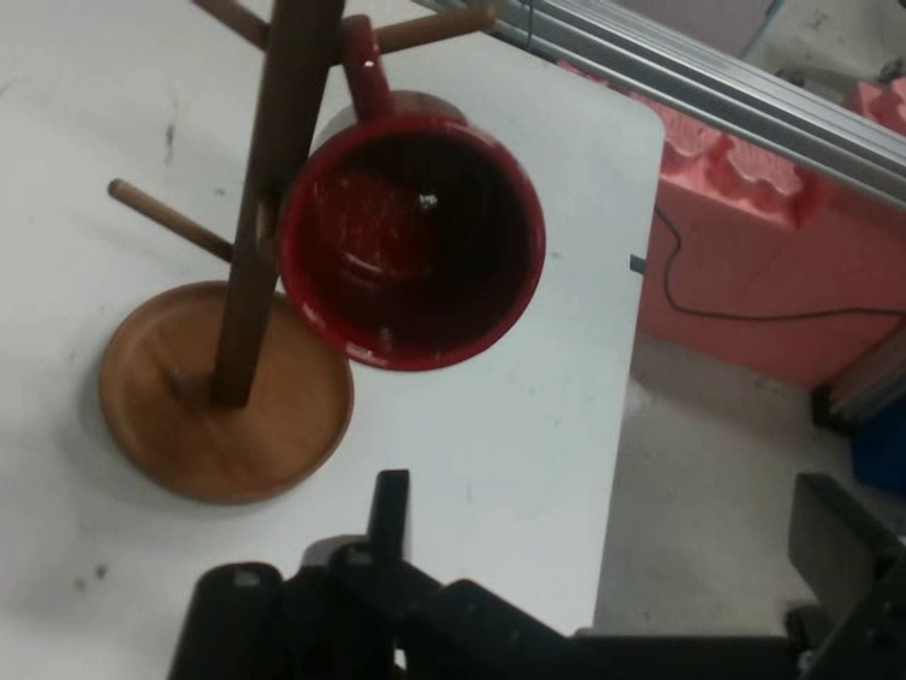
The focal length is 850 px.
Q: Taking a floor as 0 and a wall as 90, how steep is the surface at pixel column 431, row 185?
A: 85 degrees
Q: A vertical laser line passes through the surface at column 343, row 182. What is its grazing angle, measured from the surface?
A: 32 degrees
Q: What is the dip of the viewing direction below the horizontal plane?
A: 52 degrees
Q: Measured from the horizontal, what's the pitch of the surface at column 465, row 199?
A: 84 degrees
